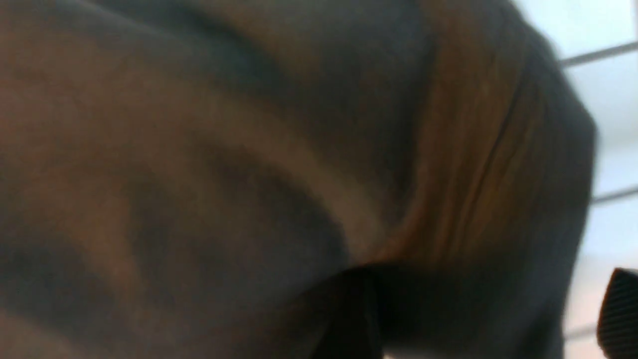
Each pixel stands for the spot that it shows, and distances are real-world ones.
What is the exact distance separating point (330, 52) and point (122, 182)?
0.062 meters

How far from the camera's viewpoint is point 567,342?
0.133 meters

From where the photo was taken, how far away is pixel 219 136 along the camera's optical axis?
11.3 cm

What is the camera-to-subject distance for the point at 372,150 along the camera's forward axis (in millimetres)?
116

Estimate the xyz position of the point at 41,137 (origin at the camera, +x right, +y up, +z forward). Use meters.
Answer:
(-0.071, 0.012, 0.112)

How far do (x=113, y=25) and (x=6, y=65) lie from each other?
0.028 metres

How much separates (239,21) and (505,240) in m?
0.088

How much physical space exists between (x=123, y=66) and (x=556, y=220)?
0.118 metres

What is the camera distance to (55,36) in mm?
107

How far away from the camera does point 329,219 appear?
4.69 inches

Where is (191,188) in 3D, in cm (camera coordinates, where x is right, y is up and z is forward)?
(-3.5, 0.0, 11.6)

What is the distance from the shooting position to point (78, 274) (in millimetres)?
118

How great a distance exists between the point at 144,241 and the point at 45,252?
0.025 metres

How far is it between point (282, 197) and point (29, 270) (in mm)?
67

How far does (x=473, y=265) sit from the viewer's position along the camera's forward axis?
0.122 m

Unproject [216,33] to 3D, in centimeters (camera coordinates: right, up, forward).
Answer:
(-2.7, 3.8, 11.0)

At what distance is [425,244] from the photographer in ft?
0.397

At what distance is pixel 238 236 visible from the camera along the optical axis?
0.119 meters
